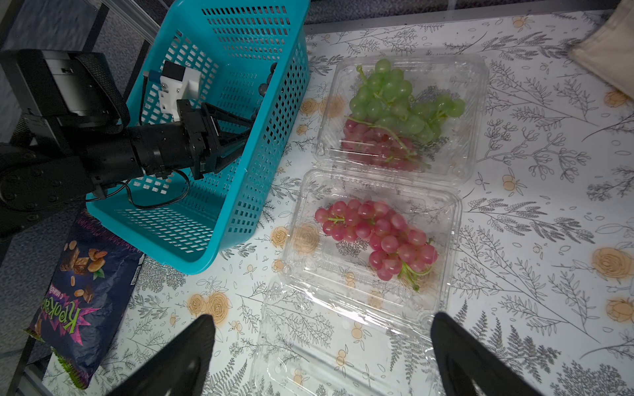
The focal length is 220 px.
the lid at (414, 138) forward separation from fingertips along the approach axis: 19.9 cm
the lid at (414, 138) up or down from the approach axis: Up
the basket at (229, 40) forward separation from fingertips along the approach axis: 39.3 cm
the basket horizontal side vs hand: Left
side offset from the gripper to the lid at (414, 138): 10.8 cm to the right
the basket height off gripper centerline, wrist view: 14.7 cm up
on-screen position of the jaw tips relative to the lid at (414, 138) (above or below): Below
